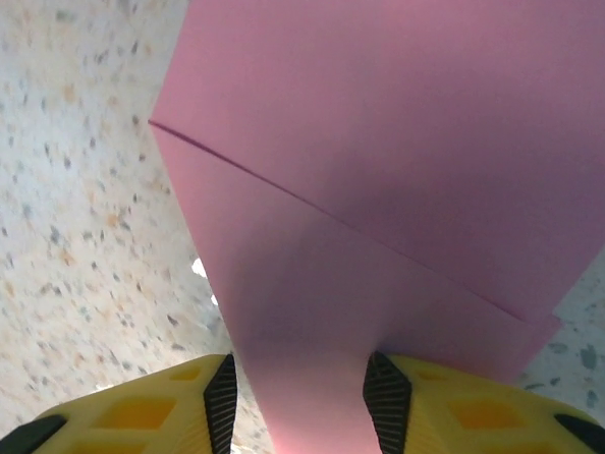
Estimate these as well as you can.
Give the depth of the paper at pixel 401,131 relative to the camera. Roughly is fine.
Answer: approximately 8 cm
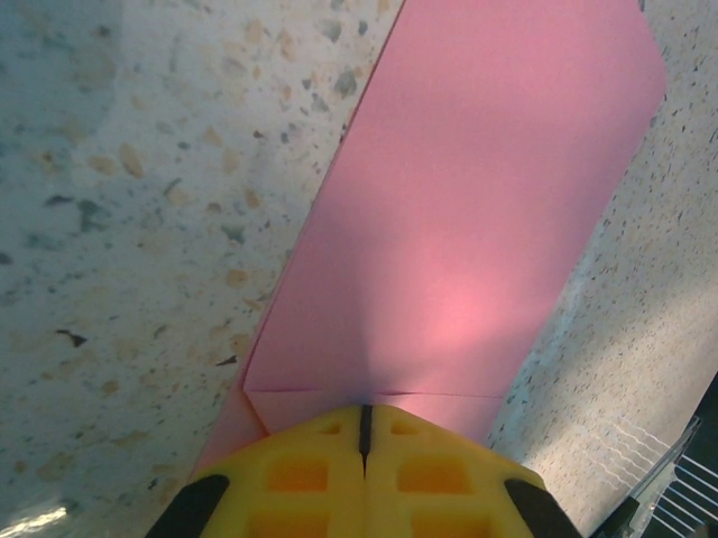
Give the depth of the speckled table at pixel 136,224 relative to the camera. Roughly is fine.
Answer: approximately 5 cm
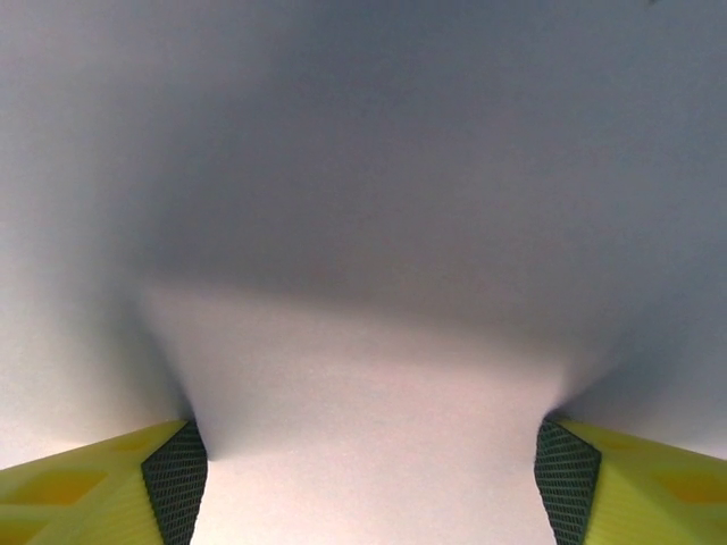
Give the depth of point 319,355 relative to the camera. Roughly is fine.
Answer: approximately 8 cm
